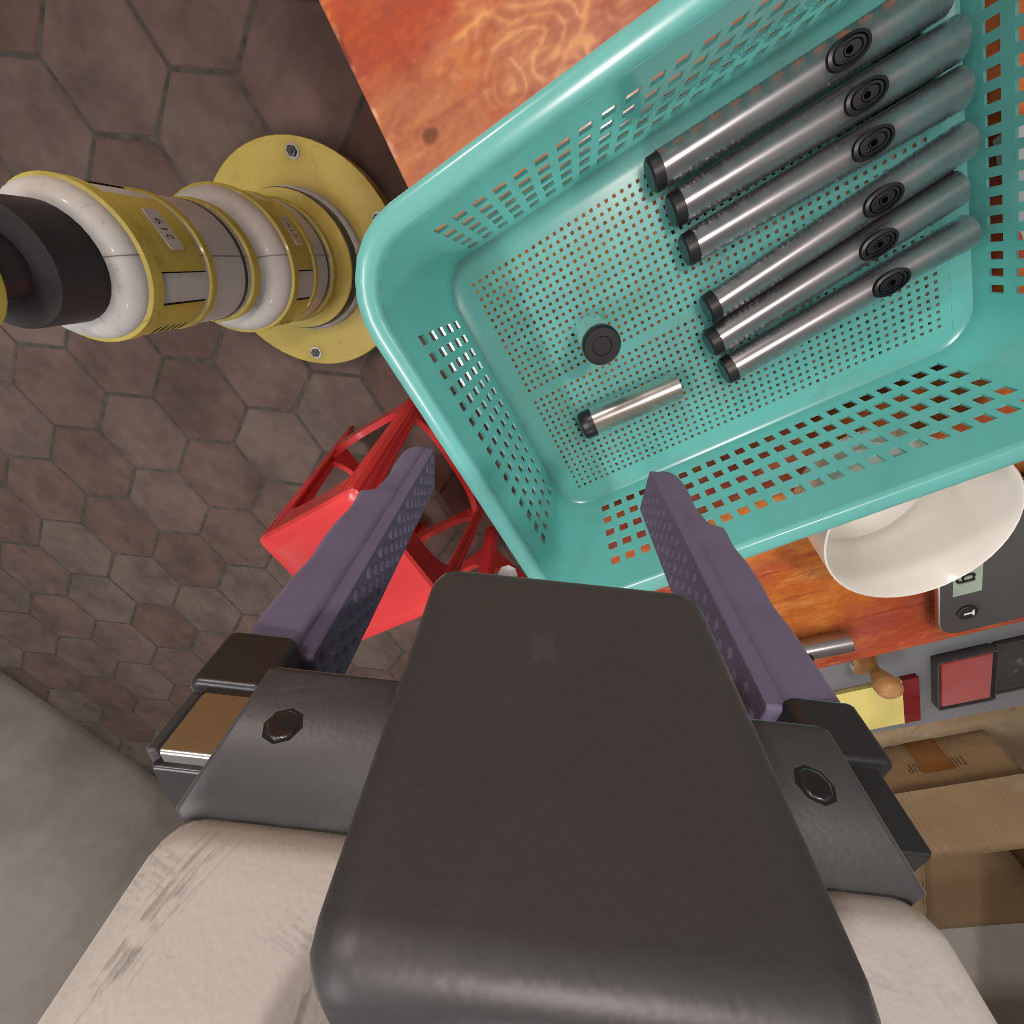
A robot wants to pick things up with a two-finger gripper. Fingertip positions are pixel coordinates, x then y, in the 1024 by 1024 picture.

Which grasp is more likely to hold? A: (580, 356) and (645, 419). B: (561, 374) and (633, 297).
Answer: B

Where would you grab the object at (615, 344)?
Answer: [[569, 360], [624, 313]]

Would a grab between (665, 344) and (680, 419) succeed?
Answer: Yes

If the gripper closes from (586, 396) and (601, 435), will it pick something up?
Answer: Yes

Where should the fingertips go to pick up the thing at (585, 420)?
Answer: [[618, 378], [634, 425]]

